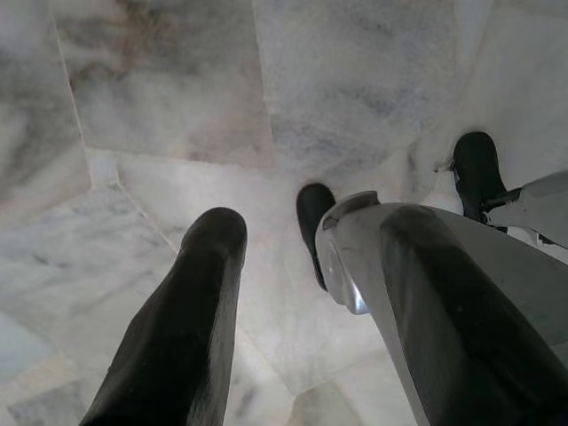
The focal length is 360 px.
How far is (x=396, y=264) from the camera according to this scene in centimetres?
9.0

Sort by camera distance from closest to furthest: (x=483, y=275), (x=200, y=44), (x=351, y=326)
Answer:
1. (x=483, y=275)
2. (x=200, y=44)
3. (x=351, y=326)

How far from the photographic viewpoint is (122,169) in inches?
23.25

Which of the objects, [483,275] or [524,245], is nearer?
[483,275]

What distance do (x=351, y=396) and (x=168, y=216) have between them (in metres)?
0.481

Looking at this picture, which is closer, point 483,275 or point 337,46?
point 483,275

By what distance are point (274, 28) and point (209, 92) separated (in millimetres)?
141

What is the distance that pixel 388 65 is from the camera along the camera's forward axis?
0.557 meters

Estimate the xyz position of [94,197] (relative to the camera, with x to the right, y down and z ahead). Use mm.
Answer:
(-321, -28, 601)

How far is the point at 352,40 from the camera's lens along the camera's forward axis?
548 millimetres

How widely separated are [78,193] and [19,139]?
0.404 ft

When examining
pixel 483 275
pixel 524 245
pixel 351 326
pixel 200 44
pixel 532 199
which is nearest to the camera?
pixel 483 275

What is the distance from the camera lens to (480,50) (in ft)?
1.808

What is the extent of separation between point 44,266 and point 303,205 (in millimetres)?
466

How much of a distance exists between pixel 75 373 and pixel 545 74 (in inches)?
38.06

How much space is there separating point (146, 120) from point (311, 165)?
27.6 centimetres

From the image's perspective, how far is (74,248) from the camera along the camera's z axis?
2.016ft

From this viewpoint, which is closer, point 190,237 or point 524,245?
point 190,237

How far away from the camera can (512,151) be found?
1.930ft

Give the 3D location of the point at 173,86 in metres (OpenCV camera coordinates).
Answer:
(-0.175, -0.202, 0.561)

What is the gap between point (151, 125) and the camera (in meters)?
0.576

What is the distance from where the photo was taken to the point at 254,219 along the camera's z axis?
0.614 metres

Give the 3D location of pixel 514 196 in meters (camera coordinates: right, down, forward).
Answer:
(0.288, -0.022, 0.443)
